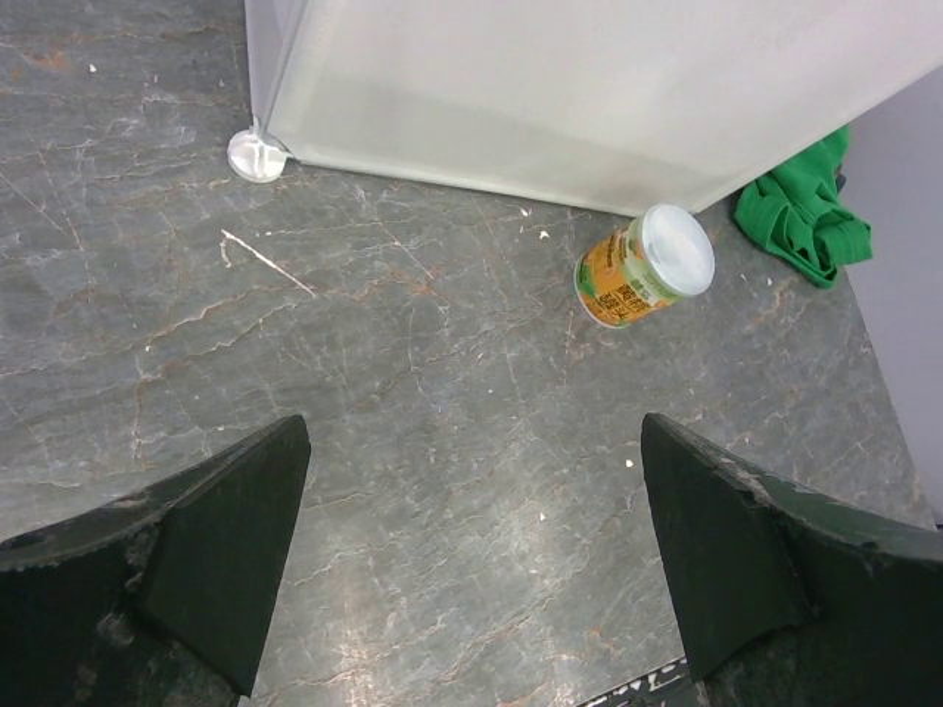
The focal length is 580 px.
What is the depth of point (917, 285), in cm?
72.4
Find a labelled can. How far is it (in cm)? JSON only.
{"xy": [653, 264], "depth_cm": 42.2}
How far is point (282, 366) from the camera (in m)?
0.348
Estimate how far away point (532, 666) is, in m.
0.372
